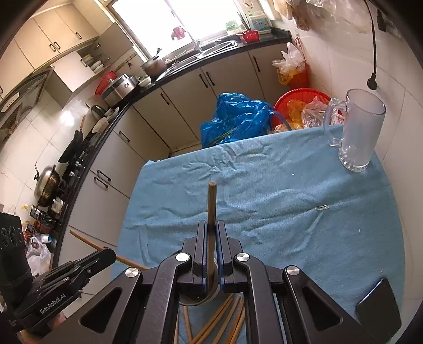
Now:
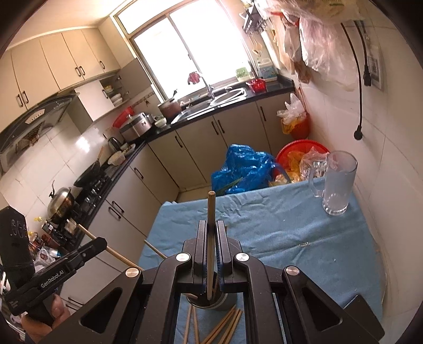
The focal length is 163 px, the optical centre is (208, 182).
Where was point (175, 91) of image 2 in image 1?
[159, 49]
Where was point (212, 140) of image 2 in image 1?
[201, 94]
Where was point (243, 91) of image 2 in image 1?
[234, 43]
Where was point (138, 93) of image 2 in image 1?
[120, 56]
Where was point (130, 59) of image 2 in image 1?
[109, 24]
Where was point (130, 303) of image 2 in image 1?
on the gripper
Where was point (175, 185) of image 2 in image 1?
[165, 146]
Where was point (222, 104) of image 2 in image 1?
[211, 55]
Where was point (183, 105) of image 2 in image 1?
[169, 63]
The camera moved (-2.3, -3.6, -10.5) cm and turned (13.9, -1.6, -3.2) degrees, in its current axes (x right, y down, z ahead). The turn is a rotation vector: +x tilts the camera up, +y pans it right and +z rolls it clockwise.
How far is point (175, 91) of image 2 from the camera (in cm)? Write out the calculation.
Match in image 1: (159, 49)
Lens distortion: too large to triangulate
Estimated depth ≈ 150.8 cm
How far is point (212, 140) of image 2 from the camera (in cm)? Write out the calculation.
Match in image 1: (201, 94)
Lens distortion: too large to triangulate
Estimated depth ≈ 140.7 cm
